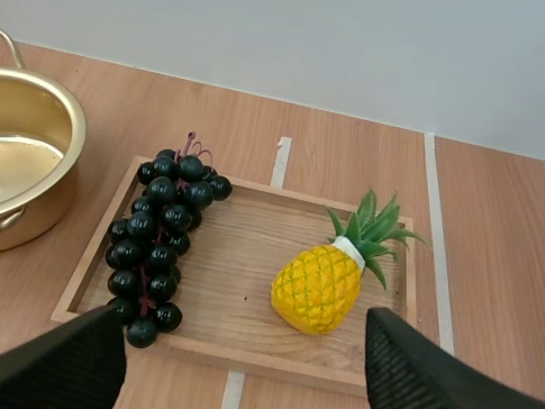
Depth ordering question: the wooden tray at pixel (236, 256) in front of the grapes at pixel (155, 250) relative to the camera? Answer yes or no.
No.
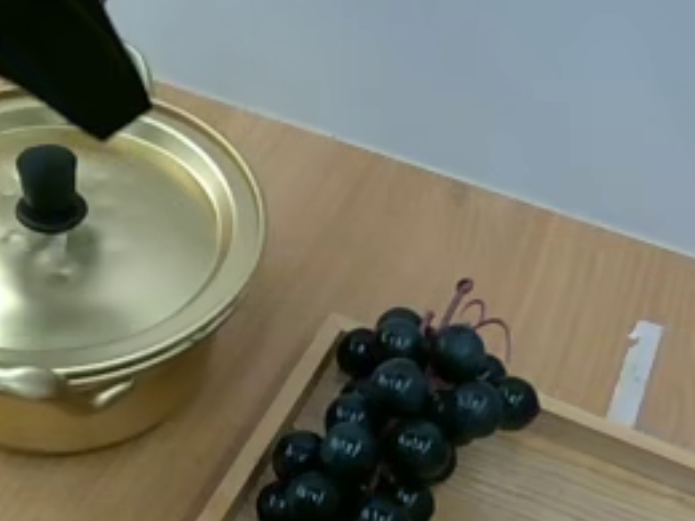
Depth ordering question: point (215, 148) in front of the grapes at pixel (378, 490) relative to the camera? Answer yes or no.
No.
